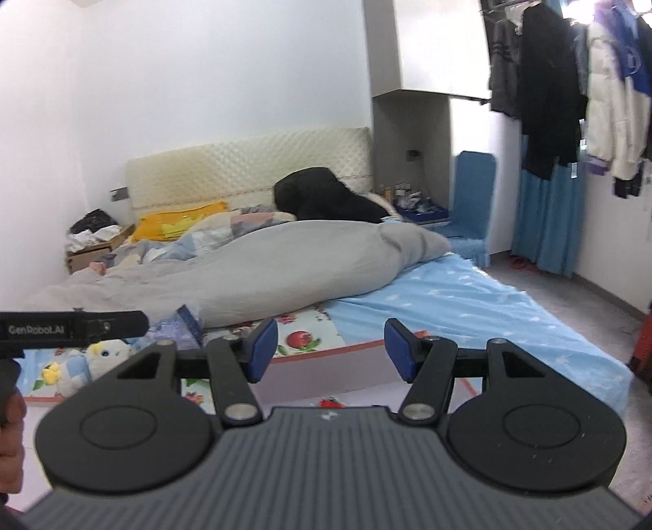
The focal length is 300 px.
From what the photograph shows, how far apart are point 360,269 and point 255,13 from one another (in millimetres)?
2081

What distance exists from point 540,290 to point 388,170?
58.13 inches

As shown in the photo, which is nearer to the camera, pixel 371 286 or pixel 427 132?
pixel 371 286

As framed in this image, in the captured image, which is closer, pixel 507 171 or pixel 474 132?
pixel 474 132

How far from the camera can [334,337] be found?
2.364 feet

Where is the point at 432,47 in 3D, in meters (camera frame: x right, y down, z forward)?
(0.644, -1.301, 1.521)

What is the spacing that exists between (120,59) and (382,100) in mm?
2102

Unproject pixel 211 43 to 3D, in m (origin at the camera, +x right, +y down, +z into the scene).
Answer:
(-0.881, -1.521, 1.684)

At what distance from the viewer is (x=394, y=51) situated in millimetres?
1539

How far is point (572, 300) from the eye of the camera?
62.93 inches

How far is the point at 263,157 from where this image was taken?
1987mm

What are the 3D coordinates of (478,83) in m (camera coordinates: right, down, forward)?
(1.009, -1.160, 1.659)

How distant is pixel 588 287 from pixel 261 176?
259.2 cm

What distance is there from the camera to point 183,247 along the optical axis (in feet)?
3.728

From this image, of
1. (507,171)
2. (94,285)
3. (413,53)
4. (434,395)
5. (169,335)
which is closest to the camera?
(434,395)

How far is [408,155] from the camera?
2.224 meters

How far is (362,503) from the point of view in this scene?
0.111 ft

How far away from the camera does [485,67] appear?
162.3 cm

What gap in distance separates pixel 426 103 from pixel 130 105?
2200 mm

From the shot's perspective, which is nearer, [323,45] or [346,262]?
[346,262]

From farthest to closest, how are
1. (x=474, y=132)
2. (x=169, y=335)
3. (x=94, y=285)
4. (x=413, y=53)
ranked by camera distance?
1. (x=474, y=132)
2. (x=413, y=53)
3. (x=94, y=285)
4. (x=169, y=335)

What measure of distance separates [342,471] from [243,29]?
7.999 ft

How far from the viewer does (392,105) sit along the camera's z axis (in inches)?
80.44
